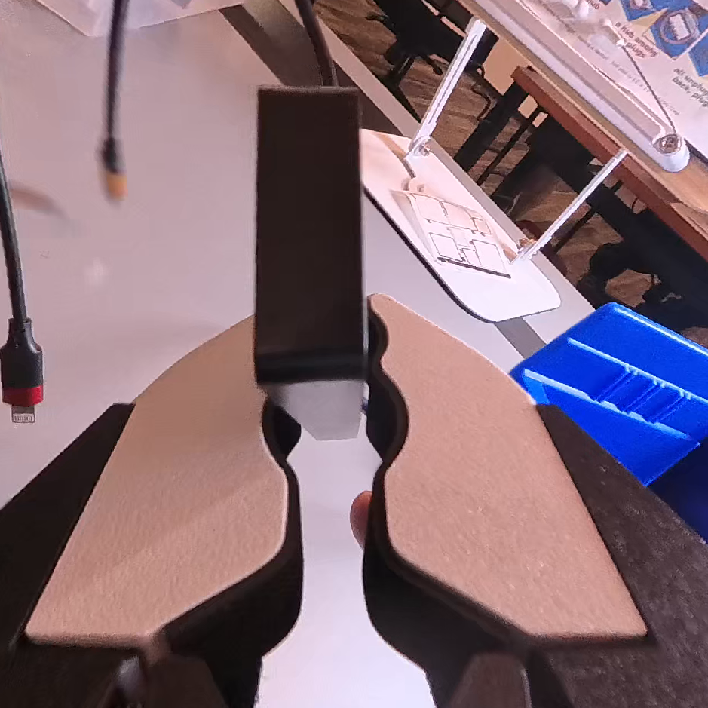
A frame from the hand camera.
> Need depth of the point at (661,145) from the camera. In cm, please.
37.5 centimetres.
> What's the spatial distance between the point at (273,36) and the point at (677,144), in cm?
40.2 centimetres.
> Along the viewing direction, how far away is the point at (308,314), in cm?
6.0 centimetres.
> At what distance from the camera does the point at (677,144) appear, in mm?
374 millimetres.
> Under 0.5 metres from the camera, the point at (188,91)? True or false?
True.
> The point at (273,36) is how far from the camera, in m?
0.594 metres.
